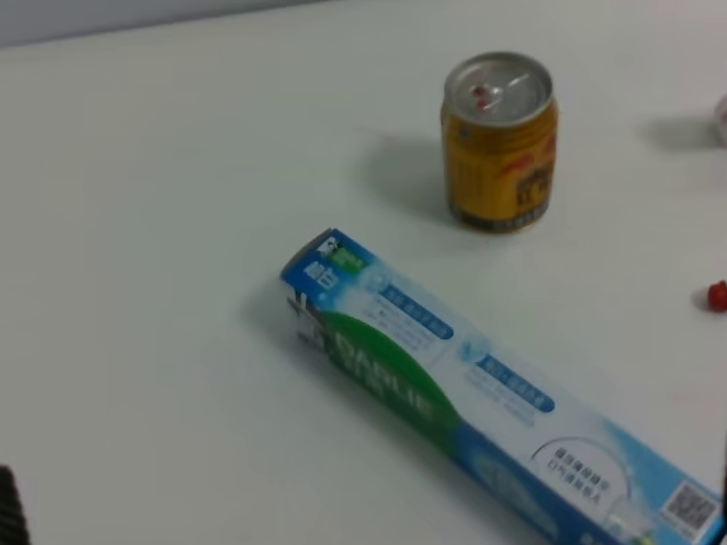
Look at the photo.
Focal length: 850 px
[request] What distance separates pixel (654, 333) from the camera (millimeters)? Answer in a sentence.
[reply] Pixel (654, 333) appears at a camera distance of 481 millimeters.
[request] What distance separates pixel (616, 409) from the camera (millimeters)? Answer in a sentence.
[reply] Pixel (616, 409) appears at a camera distance of 452 millimeters.
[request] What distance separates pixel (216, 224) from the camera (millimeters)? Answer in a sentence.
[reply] Pixel (216, 224) appears at a camera distance of 566 millimeters.
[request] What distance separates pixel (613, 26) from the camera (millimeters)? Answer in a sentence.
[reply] Pixel (613, 26) appears at a camera distance of 664 millimeters.
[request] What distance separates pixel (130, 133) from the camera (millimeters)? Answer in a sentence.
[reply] Pixel (130, 133) appears at a camera distance of 636 millimeters.
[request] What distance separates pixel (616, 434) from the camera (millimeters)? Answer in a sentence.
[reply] Pixel (616, 434) appears at a camera distance of 382 millimeters.
